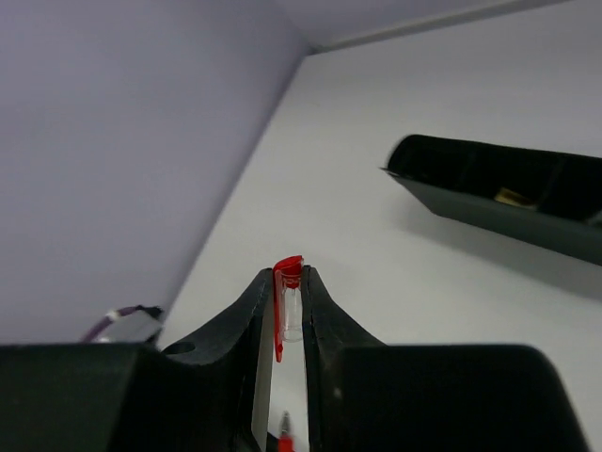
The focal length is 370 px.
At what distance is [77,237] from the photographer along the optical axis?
0.641 metres

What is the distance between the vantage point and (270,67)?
2.581 feet

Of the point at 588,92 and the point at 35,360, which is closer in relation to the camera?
the point at 35,360

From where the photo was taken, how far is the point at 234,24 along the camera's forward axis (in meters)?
0.718

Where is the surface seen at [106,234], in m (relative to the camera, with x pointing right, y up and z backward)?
(-0.355, -0.009, -0.668)

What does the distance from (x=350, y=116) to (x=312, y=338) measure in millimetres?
597

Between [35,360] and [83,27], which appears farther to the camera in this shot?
[83,27]

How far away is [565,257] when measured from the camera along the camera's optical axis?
332 millimetres

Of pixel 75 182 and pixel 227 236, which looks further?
pixel 227 236

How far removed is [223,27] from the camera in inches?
27.77

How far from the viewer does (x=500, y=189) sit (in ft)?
1.180

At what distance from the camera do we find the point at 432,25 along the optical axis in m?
0.612

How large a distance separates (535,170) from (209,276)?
55.6 cm

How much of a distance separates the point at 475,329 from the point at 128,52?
66.0 cm

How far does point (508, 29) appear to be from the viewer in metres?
0.492

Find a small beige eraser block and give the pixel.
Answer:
(513, 197)

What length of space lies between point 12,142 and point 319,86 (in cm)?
52.8

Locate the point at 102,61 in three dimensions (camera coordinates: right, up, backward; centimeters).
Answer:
(-32.6, 27.3, -60.1)
